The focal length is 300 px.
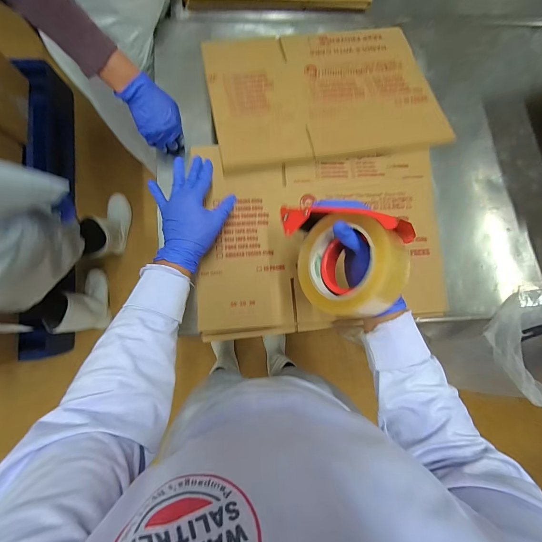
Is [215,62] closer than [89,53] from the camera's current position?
No

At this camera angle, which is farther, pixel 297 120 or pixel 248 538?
pixel 297 120

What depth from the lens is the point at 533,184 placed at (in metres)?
0.725

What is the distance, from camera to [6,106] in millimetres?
1054

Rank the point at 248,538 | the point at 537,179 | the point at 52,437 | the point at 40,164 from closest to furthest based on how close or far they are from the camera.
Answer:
the point at 248,538 → the point at 52,437 → the point at 537,179 → the point at 40,164

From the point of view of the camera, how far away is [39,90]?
3.862 ft

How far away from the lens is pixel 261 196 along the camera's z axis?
0.504m

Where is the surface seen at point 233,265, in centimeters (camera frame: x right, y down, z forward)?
(-6.1, -0.8, 48.9)

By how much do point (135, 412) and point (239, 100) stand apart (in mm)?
507

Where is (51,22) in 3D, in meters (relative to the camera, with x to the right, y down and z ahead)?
(-0.317, -0.358, 0.431)

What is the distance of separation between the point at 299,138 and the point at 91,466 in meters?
0.513

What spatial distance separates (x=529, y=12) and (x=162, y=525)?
6.160 feet

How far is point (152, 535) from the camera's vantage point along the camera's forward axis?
0.555 feet

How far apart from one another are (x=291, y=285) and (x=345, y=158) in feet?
0.802

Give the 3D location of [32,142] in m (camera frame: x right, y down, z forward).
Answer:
(-0.916, -0.493, 1.149)

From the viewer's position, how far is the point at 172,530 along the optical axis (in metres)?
0.175

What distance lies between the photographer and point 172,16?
2.222ft

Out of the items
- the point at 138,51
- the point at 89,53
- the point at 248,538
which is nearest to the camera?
the point at 248,538

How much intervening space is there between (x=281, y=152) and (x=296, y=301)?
0.253m

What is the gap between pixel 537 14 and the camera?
47.82 inches

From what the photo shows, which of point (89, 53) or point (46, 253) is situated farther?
point (46, 253)

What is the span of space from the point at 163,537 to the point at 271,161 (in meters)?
0.477

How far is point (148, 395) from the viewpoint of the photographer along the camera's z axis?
1.033 ft
